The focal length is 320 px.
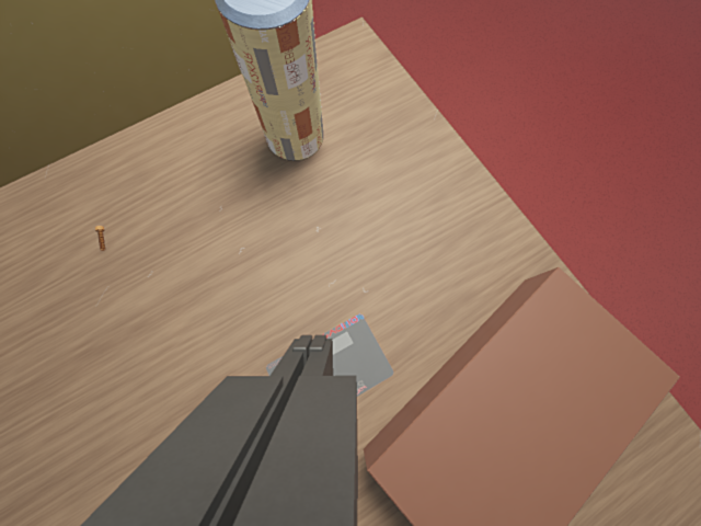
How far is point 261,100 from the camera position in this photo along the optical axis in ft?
0.75

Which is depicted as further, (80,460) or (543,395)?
(80,460)

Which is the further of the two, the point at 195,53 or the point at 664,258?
the point at 664,258

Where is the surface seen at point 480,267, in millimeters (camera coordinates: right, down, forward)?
(111, 4, 277)

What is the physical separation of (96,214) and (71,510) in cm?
22.3

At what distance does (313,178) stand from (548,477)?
27.6cm

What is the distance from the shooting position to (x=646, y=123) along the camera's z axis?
1324mm

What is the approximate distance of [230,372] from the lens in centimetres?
25.1

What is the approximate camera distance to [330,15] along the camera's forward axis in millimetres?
1438

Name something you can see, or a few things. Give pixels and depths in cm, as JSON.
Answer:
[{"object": "can", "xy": [278, 70], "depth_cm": 20.0}, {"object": "bolt", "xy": [101, 237], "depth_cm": 27.3}, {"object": "box", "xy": [521, 414], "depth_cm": 20.5}]

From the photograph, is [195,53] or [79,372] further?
[195,53]

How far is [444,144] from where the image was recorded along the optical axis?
30.8 centimetres

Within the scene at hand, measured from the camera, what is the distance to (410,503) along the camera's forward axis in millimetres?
191

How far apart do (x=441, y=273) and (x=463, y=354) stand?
2.75 inches

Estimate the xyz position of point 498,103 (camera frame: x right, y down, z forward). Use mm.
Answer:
(611, -656, 1334)

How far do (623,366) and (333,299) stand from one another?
0.20 m

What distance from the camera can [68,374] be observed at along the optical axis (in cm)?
24.8

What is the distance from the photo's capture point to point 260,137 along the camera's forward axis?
0.30 metres
